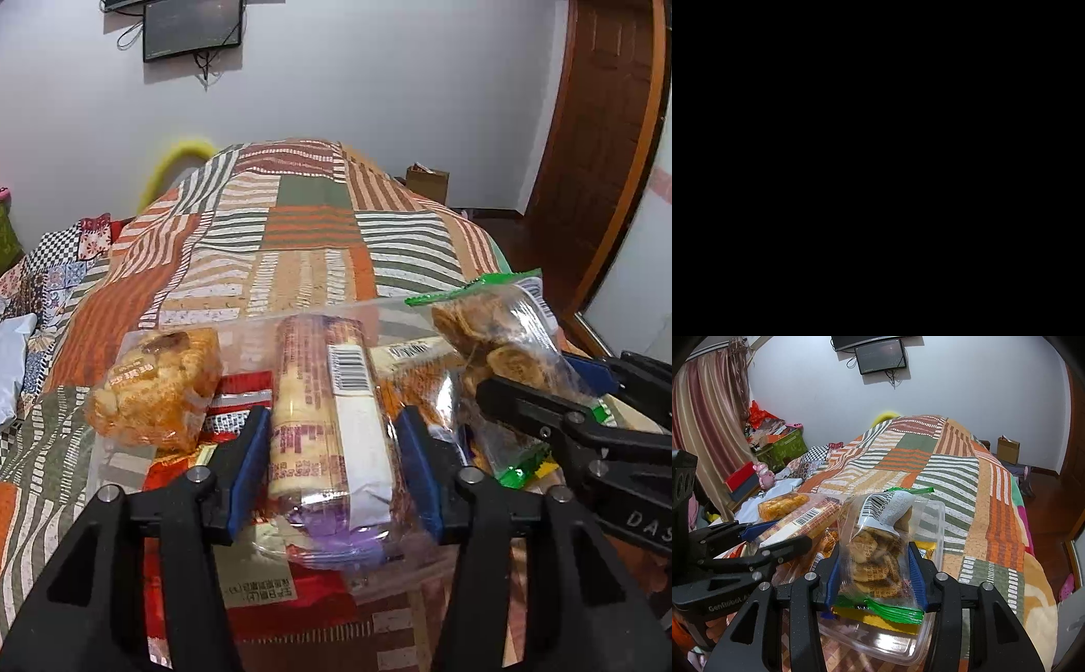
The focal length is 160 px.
point <742, 492> vs the cookie bag at <878, 543> nearer:
The cookie bag at <878, 543>.
point <943, 448> or point <903, 405> in front:
Point <943, 448>.
point <858, 478> depth value:
13.0 in.
point <948, 504> depth (from camera):
9.9 in.
